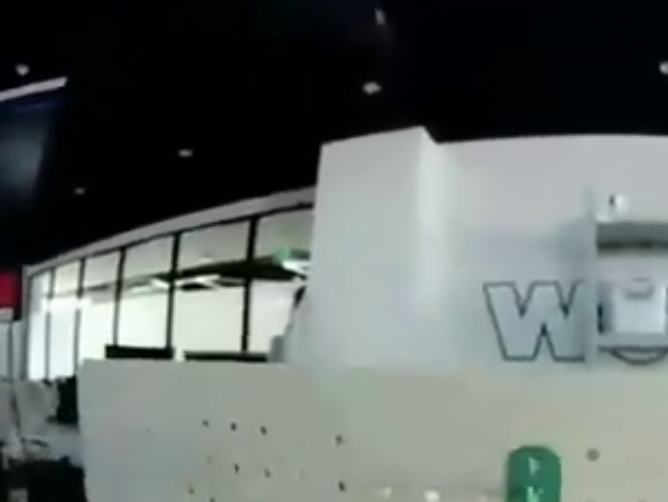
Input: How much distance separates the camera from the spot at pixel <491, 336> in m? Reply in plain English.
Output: Along the camera's viewing axis, the spot at pixel <491, 336> is 2.57 meters out.
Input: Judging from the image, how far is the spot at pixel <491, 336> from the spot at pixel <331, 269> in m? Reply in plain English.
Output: A string stretched from the spot at pixel <491, 336> to the spot at pixel <331, 269> would measure 1.05 meters.
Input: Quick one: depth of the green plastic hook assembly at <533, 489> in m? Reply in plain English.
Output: The green plastic hook assembly at <533, 489> is at a depth of 0.18 meters.
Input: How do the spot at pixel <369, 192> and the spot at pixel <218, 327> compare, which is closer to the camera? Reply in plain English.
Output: In the comparison between the spot at pixel <369, 192> and the spot at pixel <218, 327>, the closer to the camera is the spot at pixel <369, 192>.
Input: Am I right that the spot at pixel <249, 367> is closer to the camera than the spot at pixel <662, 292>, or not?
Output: Yes
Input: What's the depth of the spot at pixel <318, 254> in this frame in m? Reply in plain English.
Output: The spot at pixel <318, 254> lies at roughly 3.00 meters from the camera.
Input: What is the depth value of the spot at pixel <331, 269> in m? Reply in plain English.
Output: The camera is separated from the spot at pixel <331, 269> by 2.92 meters.
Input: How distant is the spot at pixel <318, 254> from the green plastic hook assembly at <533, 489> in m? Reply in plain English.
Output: A string stretched from the green plastic hook assembly at <533, 489> to the spot at pixel <318, 254> would measure 2.83 meters.
